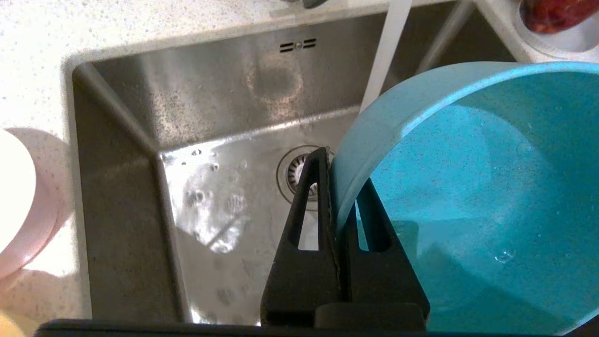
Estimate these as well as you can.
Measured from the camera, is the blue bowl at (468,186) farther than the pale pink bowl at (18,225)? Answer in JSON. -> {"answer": false}
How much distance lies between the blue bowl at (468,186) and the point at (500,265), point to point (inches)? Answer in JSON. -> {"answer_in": 1.7}
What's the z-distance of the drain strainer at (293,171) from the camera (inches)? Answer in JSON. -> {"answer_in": 19.9}
